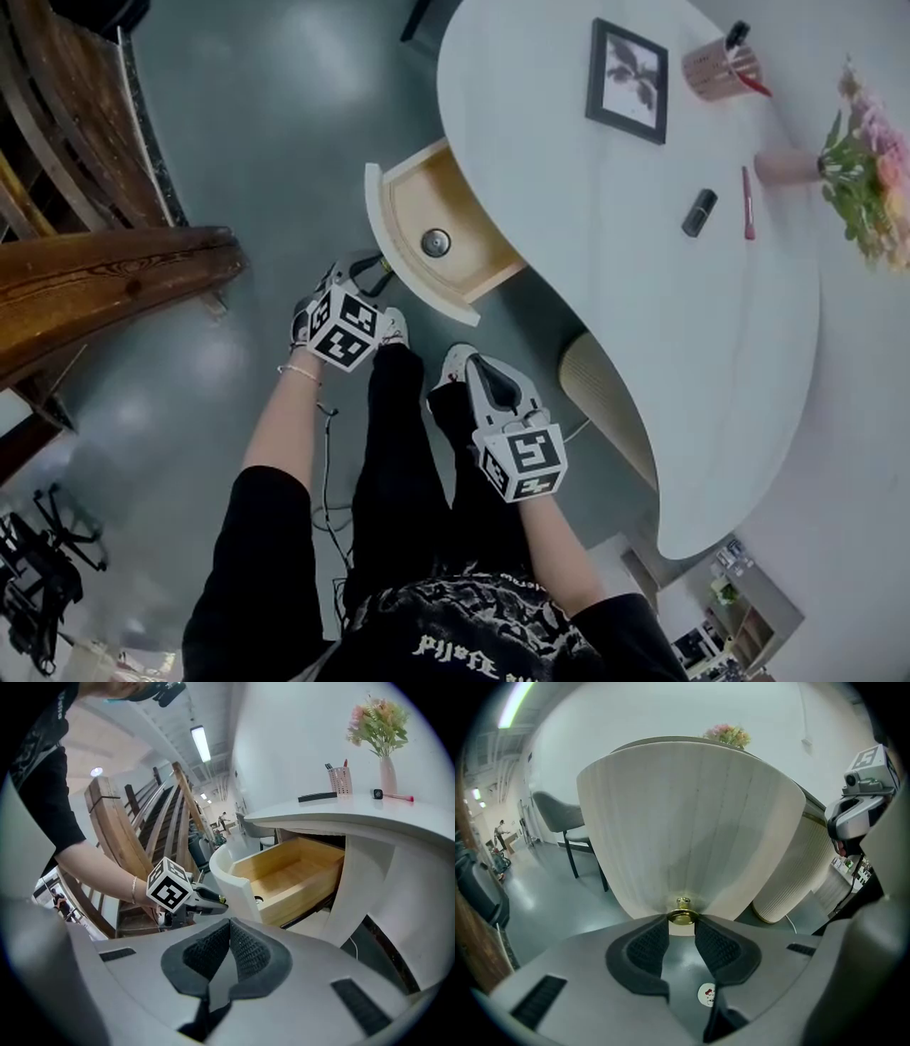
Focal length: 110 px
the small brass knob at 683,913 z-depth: 95 mm
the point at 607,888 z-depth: 780 mm
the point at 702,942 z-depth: 84 mm
